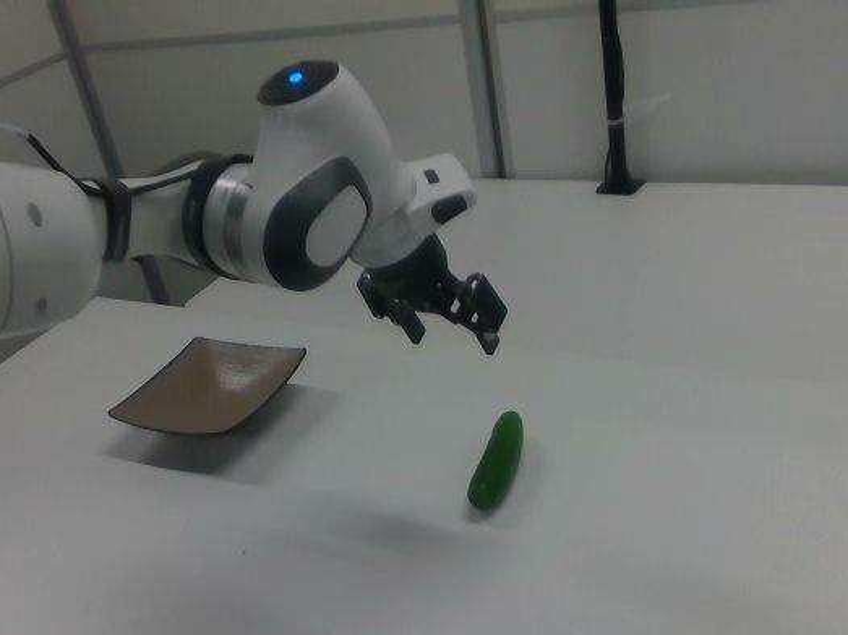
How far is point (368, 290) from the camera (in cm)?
99.0
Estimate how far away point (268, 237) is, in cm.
75.1
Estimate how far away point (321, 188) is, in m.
0.760
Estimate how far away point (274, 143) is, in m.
0.761
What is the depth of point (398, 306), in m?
0.982
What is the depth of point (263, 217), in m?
0.750
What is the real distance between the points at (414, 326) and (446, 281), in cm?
12.0
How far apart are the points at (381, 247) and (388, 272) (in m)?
0.039
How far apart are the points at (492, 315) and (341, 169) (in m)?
0.246
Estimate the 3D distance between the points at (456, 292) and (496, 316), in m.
0.048
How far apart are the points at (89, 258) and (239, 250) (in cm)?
17.3
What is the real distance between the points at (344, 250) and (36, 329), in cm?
25.8
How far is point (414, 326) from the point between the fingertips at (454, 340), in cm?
4.7
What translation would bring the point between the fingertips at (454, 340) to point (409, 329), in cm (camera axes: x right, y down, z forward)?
-4.7, -1.2, 0.5
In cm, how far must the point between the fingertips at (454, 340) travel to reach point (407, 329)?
5.1
